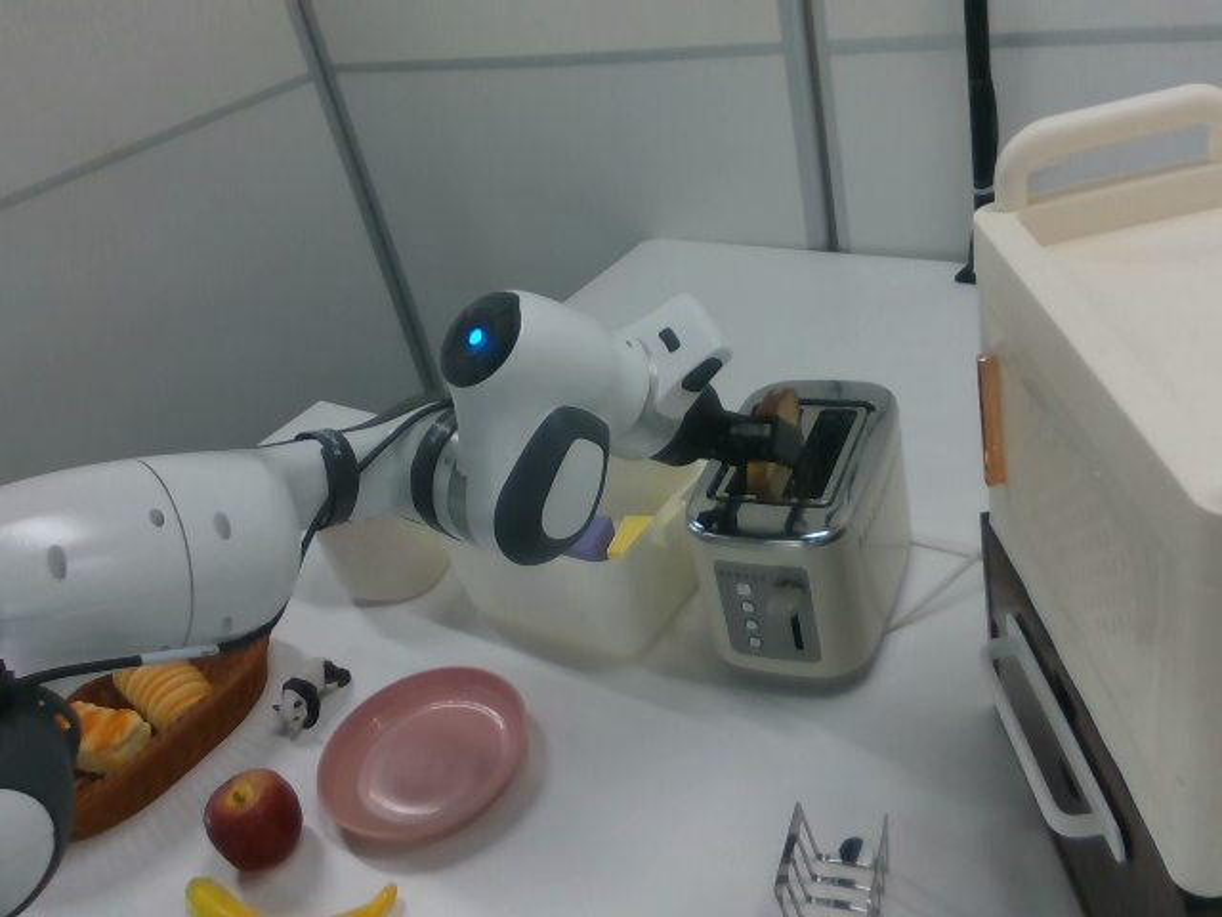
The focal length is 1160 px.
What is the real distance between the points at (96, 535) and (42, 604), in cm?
4.0
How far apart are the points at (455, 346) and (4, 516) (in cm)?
29.5
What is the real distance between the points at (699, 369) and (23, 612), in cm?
46.1
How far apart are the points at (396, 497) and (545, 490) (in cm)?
13.1
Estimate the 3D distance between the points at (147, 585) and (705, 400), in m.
0.445
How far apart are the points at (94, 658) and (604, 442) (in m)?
0.344
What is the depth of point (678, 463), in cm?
90.3
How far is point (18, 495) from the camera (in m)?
0.566
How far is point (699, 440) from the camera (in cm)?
88.6
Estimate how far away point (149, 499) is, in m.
0.589
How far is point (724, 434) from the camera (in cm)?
90.4
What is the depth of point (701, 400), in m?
0.880
